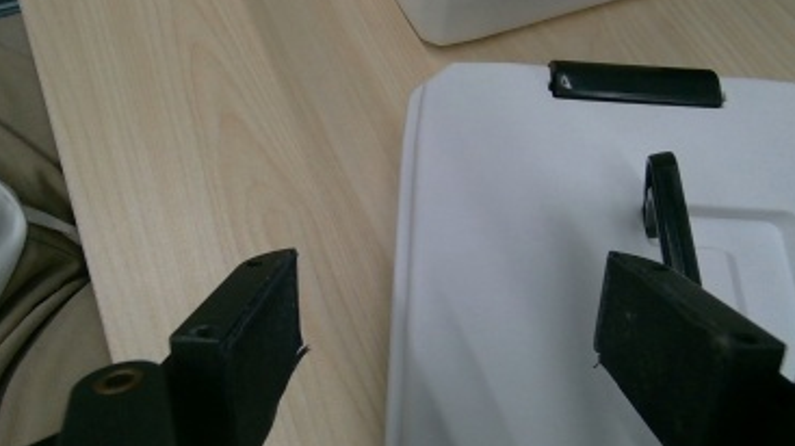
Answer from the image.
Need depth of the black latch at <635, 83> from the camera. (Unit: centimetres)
Approx. 18.7 centimetres

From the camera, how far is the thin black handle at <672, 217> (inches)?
Approx. 4.9 inches

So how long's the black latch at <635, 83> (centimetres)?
Approx. 6.9 centimetres

